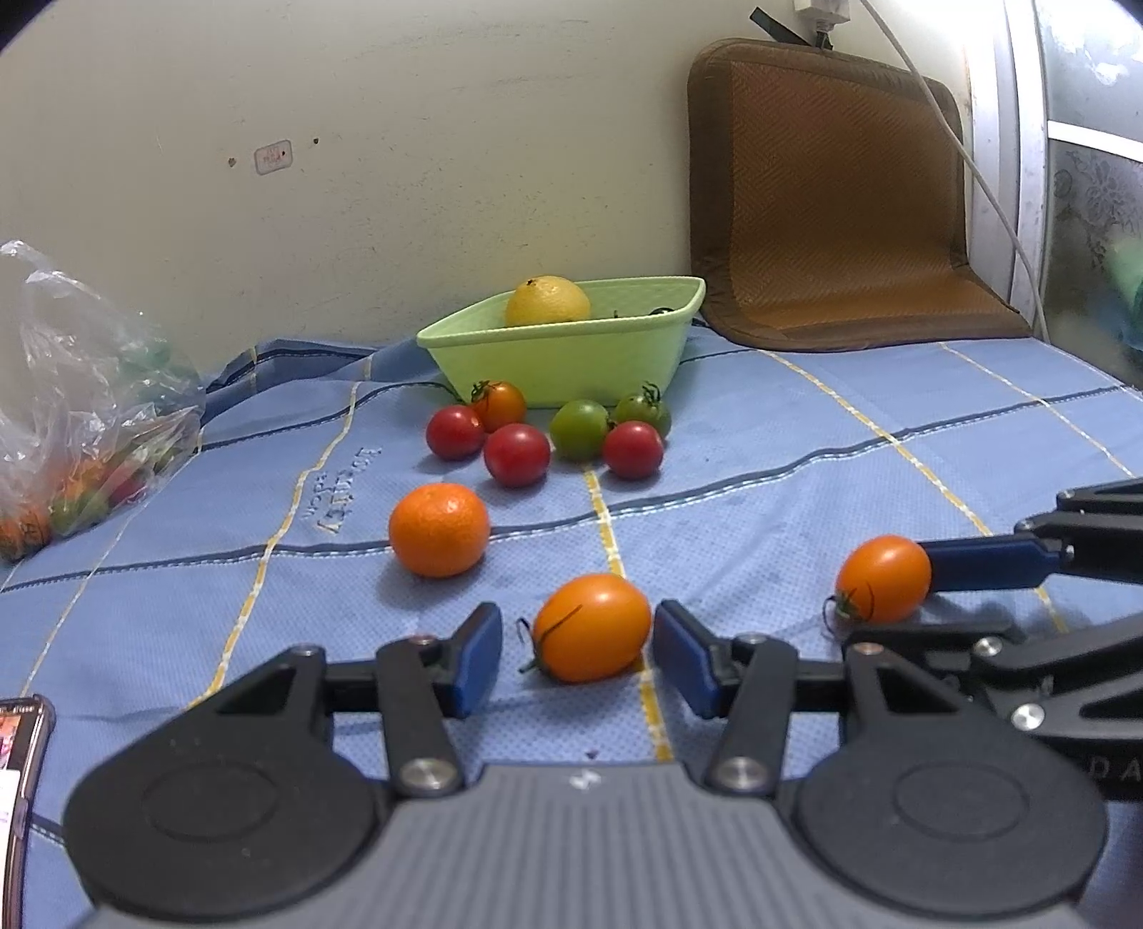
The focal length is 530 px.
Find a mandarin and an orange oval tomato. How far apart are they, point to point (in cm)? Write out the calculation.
Mandarin: at (438, 529), depth ≈ 17.1 cm
Orange oval tomato: at (591, 627), depth ≈ 13.2 cm
Gap in the image plane ≈ 5.5 cm
Depth gap = 17.1 - 13.2 = 3.9 cm
Straight-line distance = sqrt(gap in the image plane^2 + depth gap^2) = sqrt(5.5^2 + 3.9^2) = 6.7 cm
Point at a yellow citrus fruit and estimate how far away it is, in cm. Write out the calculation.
Pixel: (548, 301)
Edges: (506, 304), (586, 295)
Apparent size = sqrt((586 - 506)^2 + (304 - 295)^2) = 81 px
True size ≈ 5.9 cm
Distance = focal length * true size / apparent size = 530 * 5.9 / 81 = 38.6 cm
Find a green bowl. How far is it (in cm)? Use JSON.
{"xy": [572, 358], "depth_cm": 27.3}
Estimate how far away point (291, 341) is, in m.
0.388
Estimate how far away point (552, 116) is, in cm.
34.7
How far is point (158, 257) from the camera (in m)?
0.315
